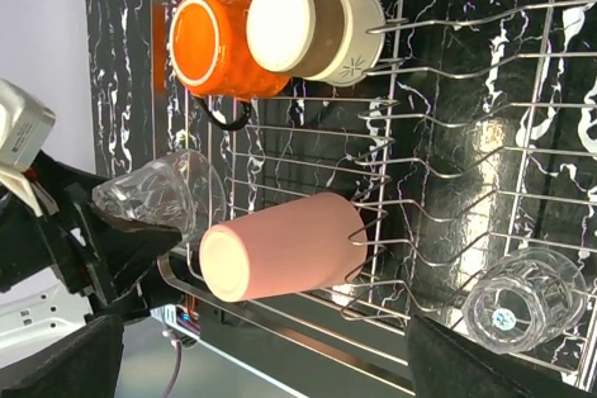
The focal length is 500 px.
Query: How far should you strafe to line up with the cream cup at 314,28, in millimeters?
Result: right 35
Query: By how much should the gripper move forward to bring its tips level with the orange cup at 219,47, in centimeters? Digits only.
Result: 31.0
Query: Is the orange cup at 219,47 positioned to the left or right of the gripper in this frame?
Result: left
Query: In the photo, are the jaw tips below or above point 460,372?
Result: Above
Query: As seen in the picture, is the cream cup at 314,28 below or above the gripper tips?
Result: Above
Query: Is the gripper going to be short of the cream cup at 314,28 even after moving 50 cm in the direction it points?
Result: No
